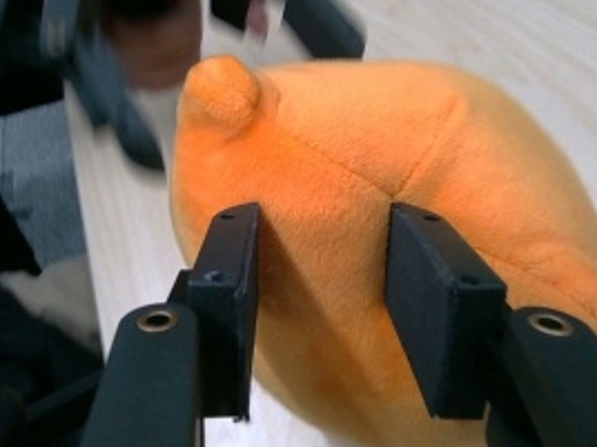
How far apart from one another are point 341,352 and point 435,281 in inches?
1.39

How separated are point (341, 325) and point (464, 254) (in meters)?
0.033

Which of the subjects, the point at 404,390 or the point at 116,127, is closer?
the point at 404,390

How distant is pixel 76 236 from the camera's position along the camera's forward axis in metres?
1.204

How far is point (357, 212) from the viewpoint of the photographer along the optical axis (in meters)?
0.099

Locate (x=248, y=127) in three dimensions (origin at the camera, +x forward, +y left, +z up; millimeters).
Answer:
(100, 11, 20)

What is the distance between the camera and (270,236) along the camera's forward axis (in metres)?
0.102

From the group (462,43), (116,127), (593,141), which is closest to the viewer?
(116,127)

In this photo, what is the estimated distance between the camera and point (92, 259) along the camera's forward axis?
10.04 inches

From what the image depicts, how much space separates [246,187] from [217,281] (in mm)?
36

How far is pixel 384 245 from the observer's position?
0.101 meters

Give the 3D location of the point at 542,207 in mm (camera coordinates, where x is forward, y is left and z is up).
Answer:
(101, -50, 3)

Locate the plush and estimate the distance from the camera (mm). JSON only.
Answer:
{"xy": [361, 174], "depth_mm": 99}

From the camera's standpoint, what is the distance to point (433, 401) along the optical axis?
77 mm

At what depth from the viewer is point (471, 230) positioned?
0.102 m

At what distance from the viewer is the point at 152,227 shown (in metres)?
0.260

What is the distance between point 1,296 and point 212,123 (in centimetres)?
30.5

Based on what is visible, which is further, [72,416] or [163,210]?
[163,210]
